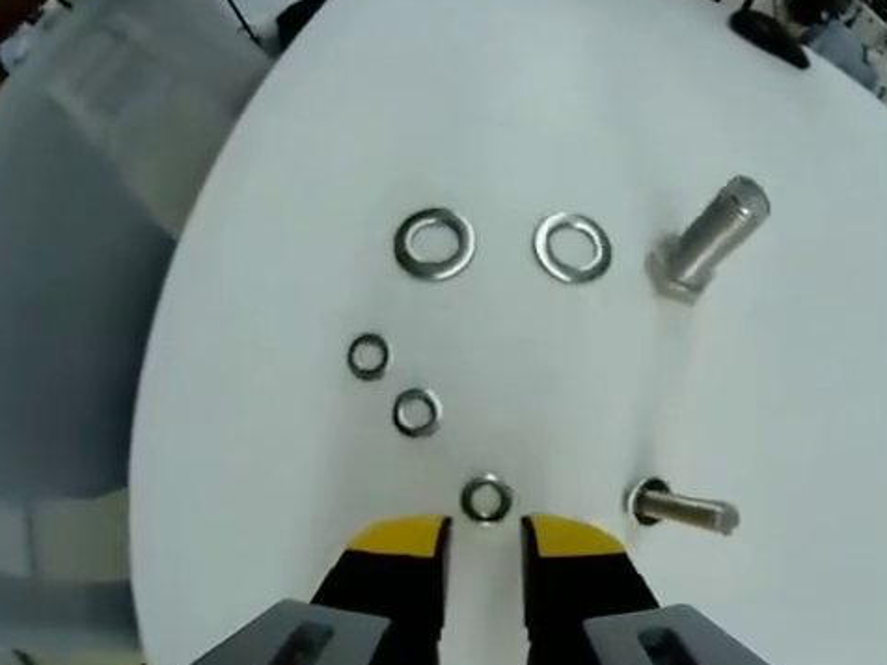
The small washer at (418, 395) is approximately 1.8 cm in width.
The distance between the lens and the small washer at (418, 395) is 15.0 cm.
